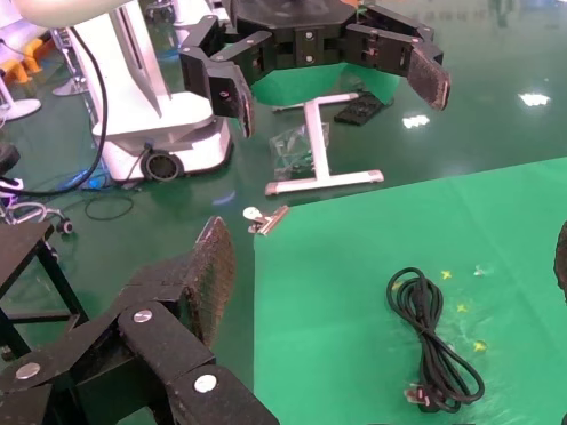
**Check whether the distance from the camera to the coil at <436, 339> exceeds 100 cm. (Y/N)
Answer can't see it if you can't see it.**
N

